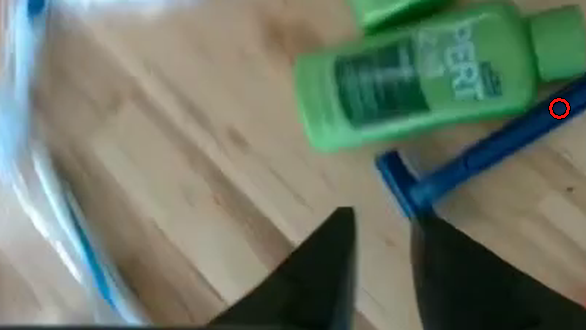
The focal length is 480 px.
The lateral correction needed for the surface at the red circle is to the right.
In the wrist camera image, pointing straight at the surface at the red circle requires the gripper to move up.
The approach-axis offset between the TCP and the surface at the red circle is 6.1 centimeters.
